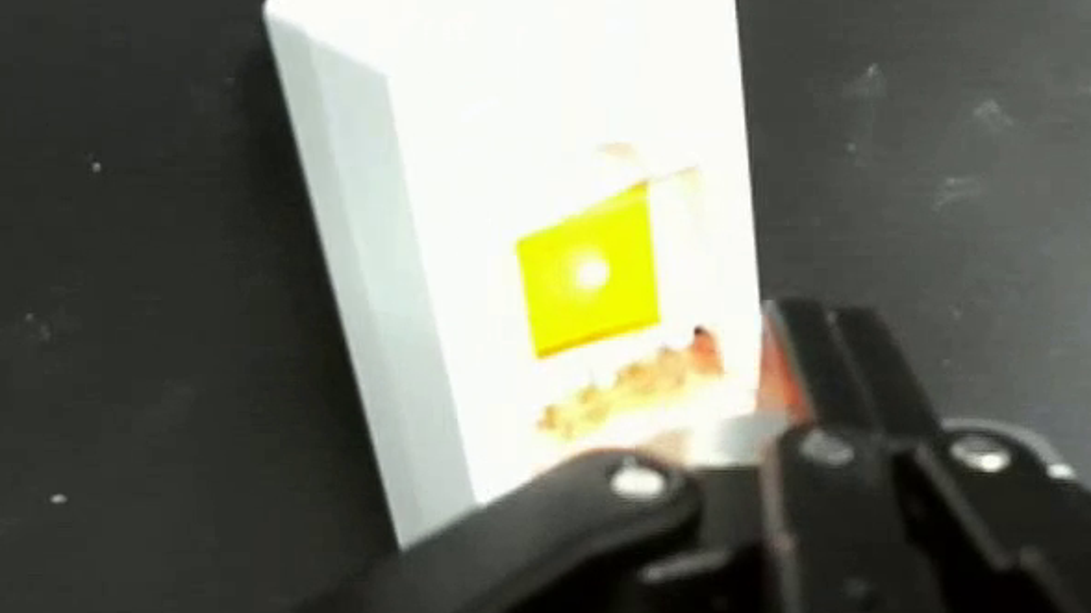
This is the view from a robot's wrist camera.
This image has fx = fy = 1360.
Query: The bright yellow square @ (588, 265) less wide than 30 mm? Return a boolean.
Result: True
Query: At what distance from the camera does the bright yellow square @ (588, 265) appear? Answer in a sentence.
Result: The depth of the bright yellow square @ (588, 265) is 0.172 m.
